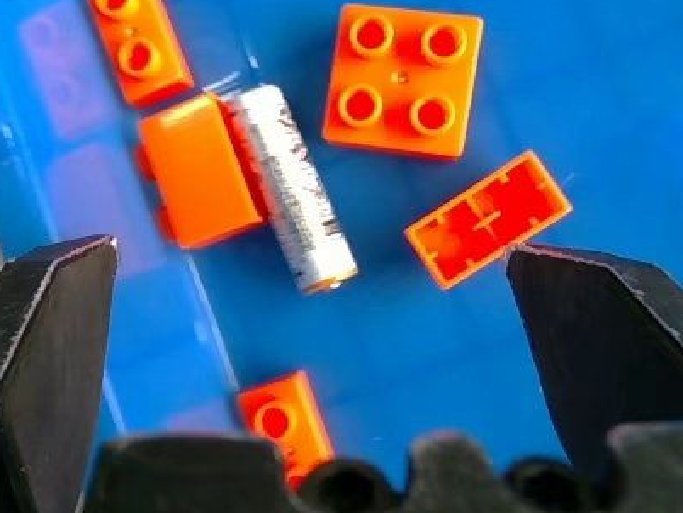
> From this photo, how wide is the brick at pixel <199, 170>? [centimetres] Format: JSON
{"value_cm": 2.0}
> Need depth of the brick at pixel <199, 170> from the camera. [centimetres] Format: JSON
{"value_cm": 15.1}
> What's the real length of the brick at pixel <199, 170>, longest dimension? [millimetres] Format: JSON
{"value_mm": 32}
